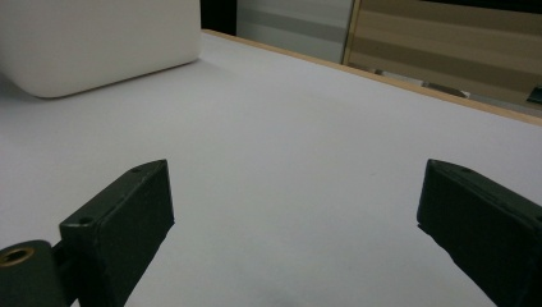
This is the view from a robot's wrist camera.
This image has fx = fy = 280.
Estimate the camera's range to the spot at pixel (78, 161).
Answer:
0.229 m
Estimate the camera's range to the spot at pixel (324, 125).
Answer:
0.301 m
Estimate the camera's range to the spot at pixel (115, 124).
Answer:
0.280 m
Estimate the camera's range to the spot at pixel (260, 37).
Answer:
1.736 m
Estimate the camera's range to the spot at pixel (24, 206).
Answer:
0.187 m
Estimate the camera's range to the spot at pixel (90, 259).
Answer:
0.058 m
